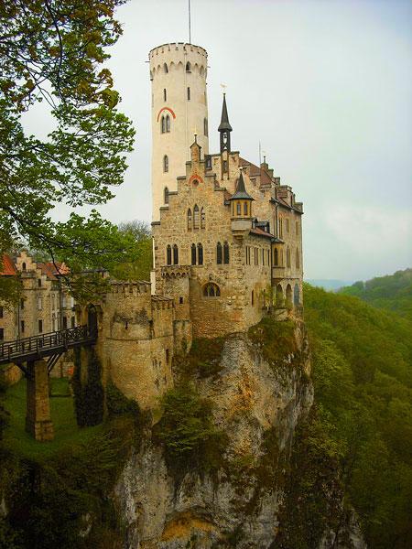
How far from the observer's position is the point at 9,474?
22812mm

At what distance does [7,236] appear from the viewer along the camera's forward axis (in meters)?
18.2

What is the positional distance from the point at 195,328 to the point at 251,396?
5575mm

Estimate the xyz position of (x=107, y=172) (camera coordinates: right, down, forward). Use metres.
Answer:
(-3.32, -3.45, 18.42)

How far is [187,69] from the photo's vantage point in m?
42.6

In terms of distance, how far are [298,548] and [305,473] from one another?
17.7 feet

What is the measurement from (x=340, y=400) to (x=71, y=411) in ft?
89.8

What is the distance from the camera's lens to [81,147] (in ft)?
58.9

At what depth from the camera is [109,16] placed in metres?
15.2

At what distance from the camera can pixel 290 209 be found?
4675 cm

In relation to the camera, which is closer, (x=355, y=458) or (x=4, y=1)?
(x=4, y=1)

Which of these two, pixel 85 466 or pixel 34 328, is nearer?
pixel 85 466

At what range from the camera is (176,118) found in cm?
4247

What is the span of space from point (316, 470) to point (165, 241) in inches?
781

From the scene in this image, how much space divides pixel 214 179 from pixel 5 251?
1865 centimetres

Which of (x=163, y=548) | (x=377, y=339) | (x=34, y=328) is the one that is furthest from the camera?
(x=377, y=339)

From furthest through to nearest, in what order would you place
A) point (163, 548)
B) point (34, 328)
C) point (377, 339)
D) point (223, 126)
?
point (377, 339)
point (34, 328)
point (223, 126)
point (163, 548)

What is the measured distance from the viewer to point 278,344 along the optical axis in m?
38.1

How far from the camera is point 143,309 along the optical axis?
3062cm

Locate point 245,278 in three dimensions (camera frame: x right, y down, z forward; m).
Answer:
(2.57, 0.27, 35.19)

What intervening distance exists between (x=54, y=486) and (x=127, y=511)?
5326 millimetres

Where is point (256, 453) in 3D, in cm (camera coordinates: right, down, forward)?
(311, 1097, 3344)

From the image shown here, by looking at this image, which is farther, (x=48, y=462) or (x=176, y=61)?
(x=176, y=61)
